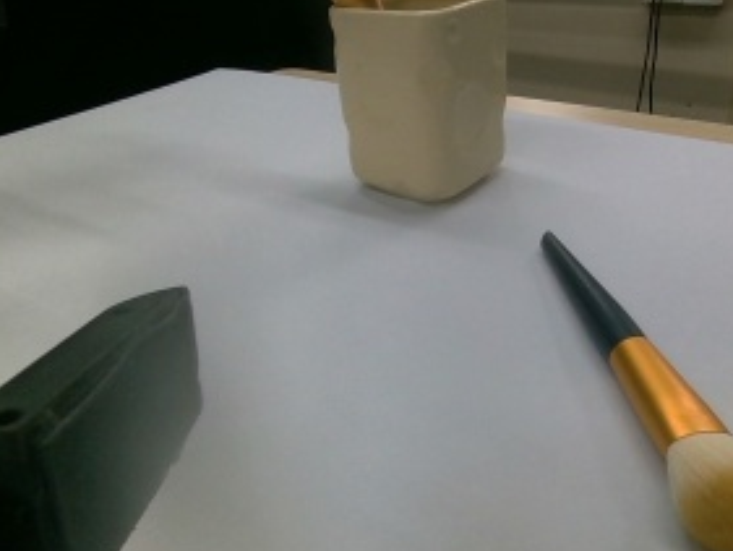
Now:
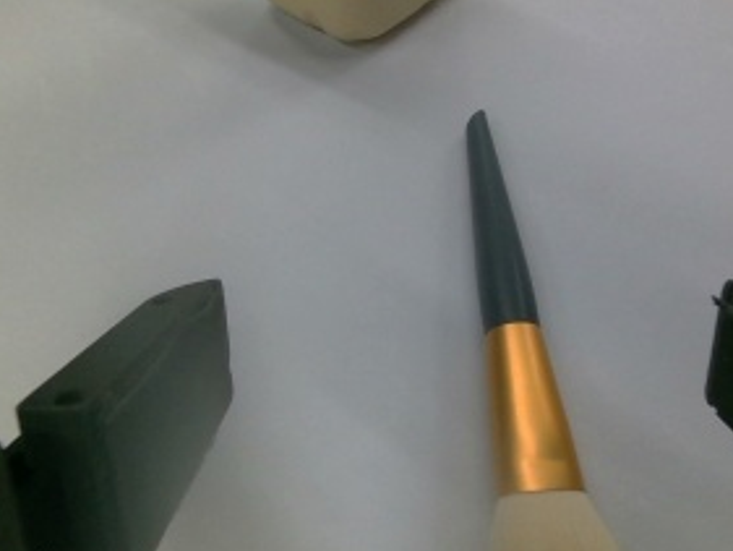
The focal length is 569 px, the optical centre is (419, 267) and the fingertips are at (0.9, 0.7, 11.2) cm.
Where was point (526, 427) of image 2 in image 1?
[666, 398]
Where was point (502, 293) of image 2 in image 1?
[613, 322]
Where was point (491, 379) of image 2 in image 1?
[622, 380]
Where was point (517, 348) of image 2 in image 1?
[641, 353]
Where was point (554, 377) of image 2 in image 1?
[673, 368]
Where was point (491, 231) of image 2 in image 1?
[588, 290]
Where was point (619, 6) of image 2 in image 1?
[626, 175]
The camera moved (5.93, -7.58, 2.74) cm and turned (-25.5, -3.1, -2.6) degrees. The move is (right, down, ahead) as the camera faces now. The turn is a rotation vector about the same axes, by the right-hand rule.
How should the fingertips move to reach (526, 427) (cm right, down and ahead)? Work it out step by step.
In image 1: (666, 398)
Lens distortion: small
Without the rotation = (666, 398) rotated by (25.5, 3.1, 2.6) degrees = (702, 153)
Shift in y = 153 - 427 = -274 px
Pixels from centre = 153 - 267 = -114 px
Depth = (focal length * move down - pixels from centre * move ahead) / shift = (569 * (-7.58) - (-114) * 2.74) / (-274) = (-4313.02 - (-312.36)) / (-274) = -4000.66 / (-274) = 14.6 cm
Right of the camera = (x - centre x) * depth / focal length = (526 - 419) * 14.6 / 569 = 2.7 cm
Down from the camera = (y - centre y) * depth / focal length = (427 - 267) * 14.6 / 569 = 4.1 cm
Offset = (right, down, depth) - fingertips = (2.7, 4.1, 14.6) - (0.9, 0.7, 11.2) = (1.8, 3.4, 3.4) cm
Between the fingers? no
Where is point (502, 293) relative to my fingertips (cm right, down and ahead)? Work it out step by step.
In image 1: (613, 322)
Lens distortion: small
Without the rotation = (613, 322) rotated by (25.5, 3.1, 2.6) degrees = (664, 69)
Shift in y = 69 - 293 = -224 px
Pixels from centre = 69 - 267 = -198 px
Depth = (focal length * move down - pixels from centre * move ahead) / shift = (569 * (-7.58) - (-198) * 2.74) / (-224) = (-4313.02 - (-542.52)) / (-224) = -3770.5 / (-224) = 16.8 cm
Right of the camera = (x - centre x) * depth / focal length = (502 - 419) * 16.8 / 569 = 2.5 cm
Down from the camera = (y - centre y) * depth / focal length = (293 - 267) * 16.8 / 569 = 0.8 cm
Offset = (right, down, depth) - fingertips = (2.5, 0.8, 16.8) - (0.9, 0.7, 11.2) = (1.6, 0.1, 5.6) cm
Between the fingers? no
